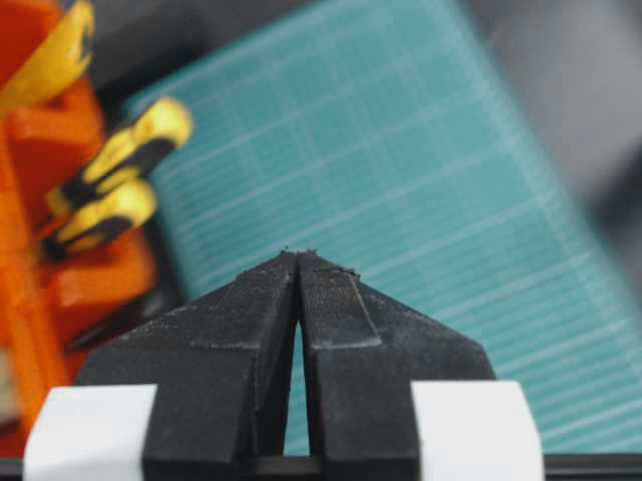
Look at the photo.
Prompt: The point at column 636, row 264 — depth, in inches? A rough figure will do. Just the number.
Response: 17

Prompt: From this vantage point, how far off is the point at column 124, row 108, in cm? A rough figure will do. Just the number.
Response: 58

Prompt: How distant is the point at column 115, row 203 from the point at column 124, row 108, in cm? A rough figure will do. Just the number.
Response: 27

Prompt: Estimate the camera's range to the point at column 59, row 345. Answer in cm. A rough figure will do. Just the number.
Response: 37

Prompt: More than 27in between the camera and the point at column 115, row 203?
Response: no

